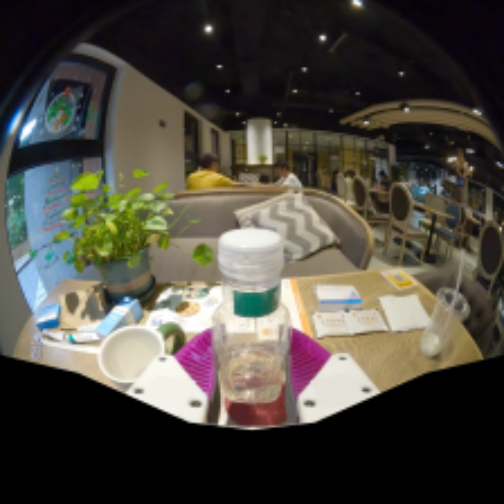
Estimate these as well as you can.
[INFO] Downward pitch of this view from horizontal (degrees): 24 degrees
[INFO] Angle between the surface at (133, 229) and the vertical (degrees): 14 degrees
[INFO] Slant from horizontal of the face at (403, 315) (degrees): 2 degrees
